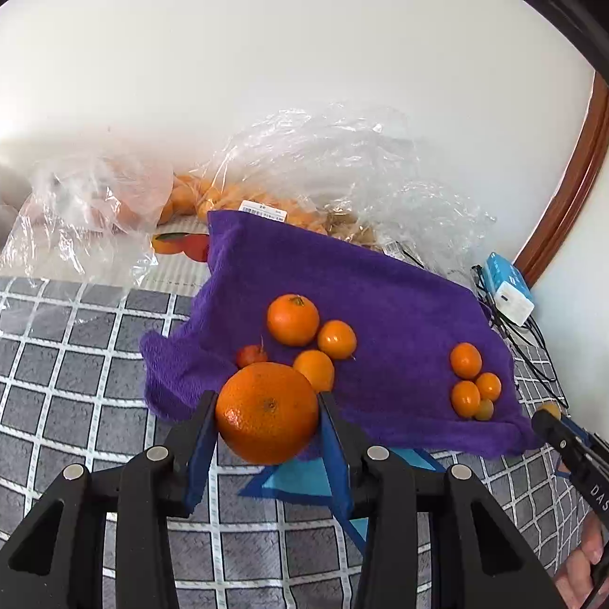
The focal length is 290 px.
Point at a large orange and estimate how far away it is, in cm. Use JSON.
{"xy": [266, 412], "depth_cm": 9.7}
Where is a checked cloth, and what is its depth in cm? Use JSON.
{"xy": [37, 374], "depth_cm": 16.5}
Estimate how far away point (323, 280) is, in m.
0.30
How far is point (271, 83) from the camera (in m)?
0.28
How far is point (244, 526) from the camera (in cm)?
14.4
